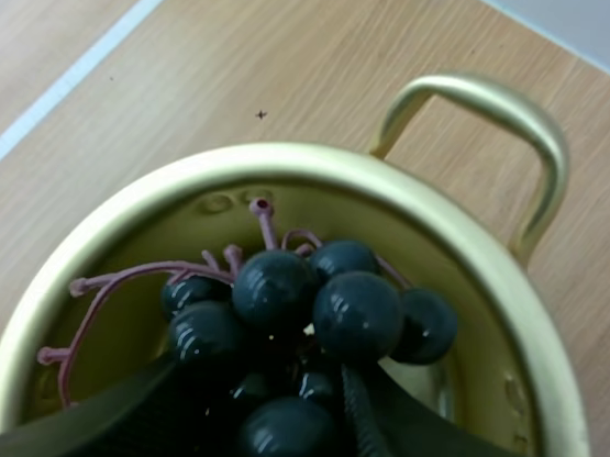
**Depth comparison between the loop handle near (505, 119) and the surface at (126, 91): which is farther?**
surface at (126, 91)

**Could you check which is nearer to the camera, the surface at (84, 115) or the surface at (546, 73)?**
surface at (546, 73)

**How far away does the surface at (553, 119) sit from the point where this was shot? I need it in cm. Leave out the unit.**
18.6

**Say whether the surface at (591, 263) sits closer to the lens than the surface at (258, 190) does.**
Nope

